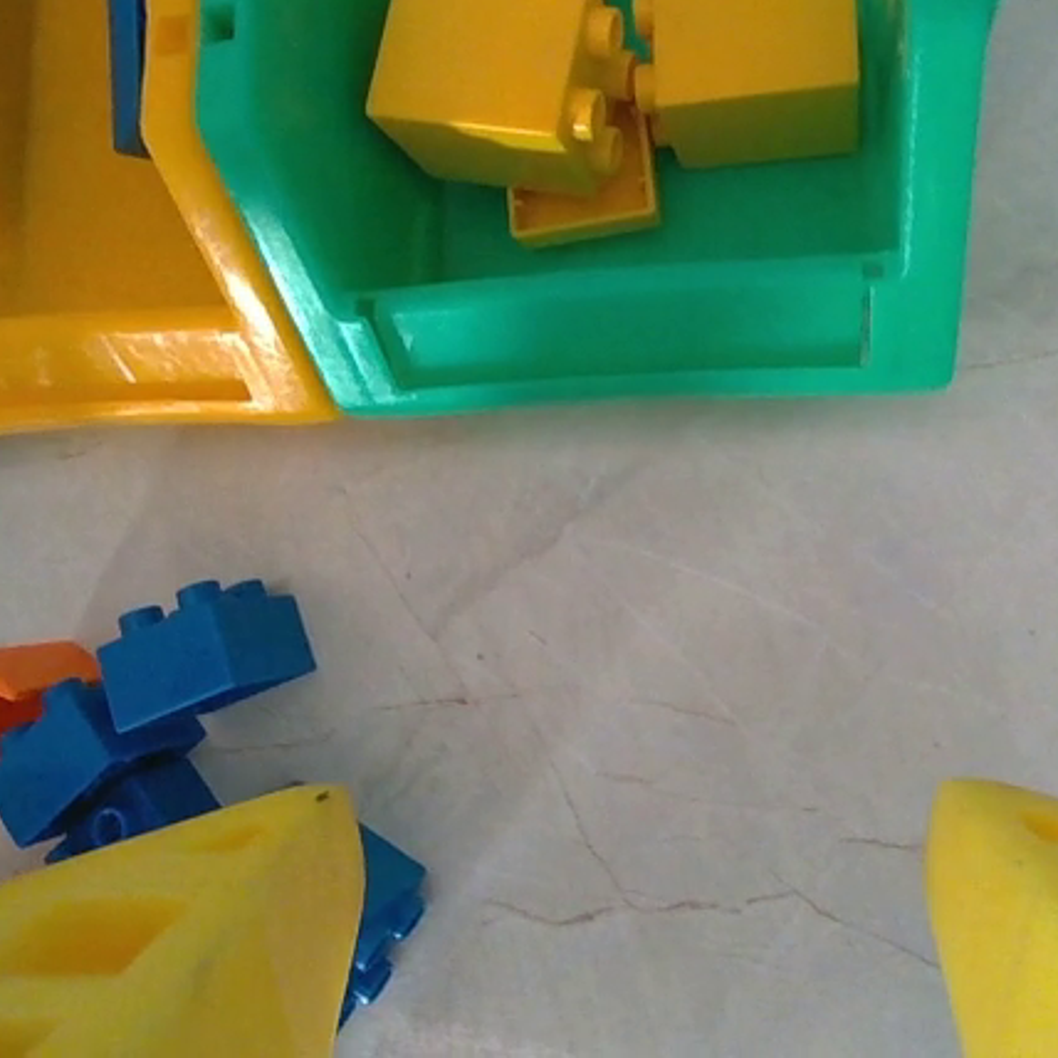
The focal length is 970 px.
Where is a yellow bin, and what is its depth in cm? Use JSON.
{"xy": [28, 280], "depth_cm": 25.2}
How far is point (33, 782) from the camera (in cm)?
21.1
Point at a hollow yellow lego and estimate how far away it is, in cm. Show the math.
Position in the image: (747, 21)
Opposite edges: (652, 57), (857, 39)
Size in the image = √((857 − 652)² + (57 − 39)²) = 206 px
Real size ≈ 3.8 cm
Distance = focal length × real size ÷ size in the image = 970 × 3.8 ÷ 206 = 17.9 cm
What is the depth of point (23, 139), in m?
0.256
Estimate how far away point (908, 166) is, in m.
0.145
